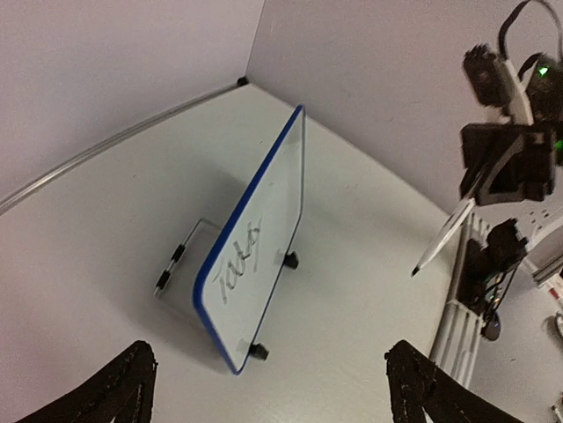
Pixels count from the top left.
what depth is the surface at x=316, y=213 at
(Unit: mm) Leave out the unit.
Answer:
565
What's the distance from my viewpoint to the black-and-white marker at x=444, y=237? (Unit: mm) Leave out the unit.
Answer:
193
Answer this for the image: the surface at x=244, y=367 closer to the camera than the surface at x=134, y=192?
Answer:
yes
How far off is the surface at x=53, y=370 from whoever took this picture? (Unit: mm) Leave out the unit.
Answer:
273
How far is the surface at x=237, y=226 from where the picture was taken? (Unit: mm) Leave out the unit.
Answer:
236
Range to the surface at x=225, y=73? (Unit: mm) Leave out the unit.
Answer:
812
